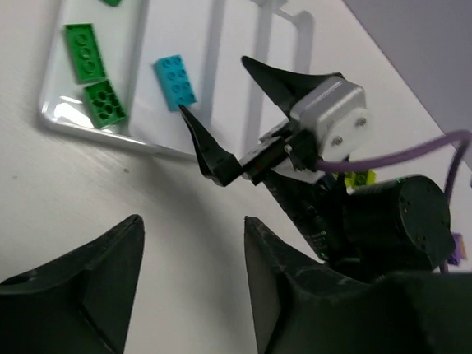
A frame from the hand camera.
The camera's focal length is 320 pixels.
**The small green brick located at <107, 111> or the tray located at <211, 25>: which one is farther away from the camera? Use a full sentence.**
From the camera's viewpoint, the farther of the small green brick located at <107, 111> and the tray located at <211, 25> is the tray.

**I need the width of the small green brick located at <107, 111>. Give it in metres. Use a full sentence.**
Width-wise, the small green brick located at <107, 111> comes in at 0.035 m.

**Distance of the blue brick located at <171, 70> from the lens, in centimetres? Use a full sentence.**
The blue brick located at <171, 70> has a depth from the camera of 40.3 cm.

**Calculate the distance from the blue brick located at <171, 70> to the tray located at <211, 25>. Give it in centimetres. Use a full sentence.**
The distance of the blue brick located at <171, 70> from the tray located at <211, 25> is about 11.2 cm.

